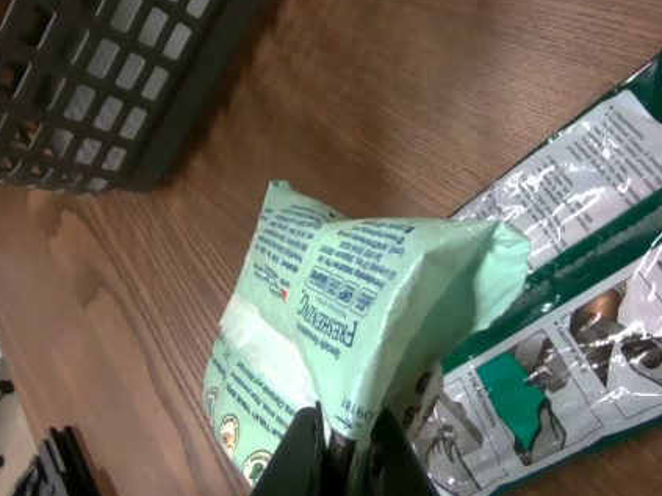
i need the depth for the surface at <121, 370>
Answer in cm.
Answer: 44.4 cm, roughly.
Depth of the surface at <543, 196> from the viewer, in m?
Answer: 0.244 m, roughly.
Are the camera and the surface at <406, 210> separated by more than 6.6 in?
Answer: yes
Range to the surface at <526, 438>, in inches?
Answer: Approximately 8.8 in.
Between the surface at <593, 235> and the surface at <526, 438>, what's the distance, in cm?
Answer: approx 9.7 cm
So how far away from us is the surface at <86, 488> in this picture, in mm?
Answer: Somewhere near 430 mm.
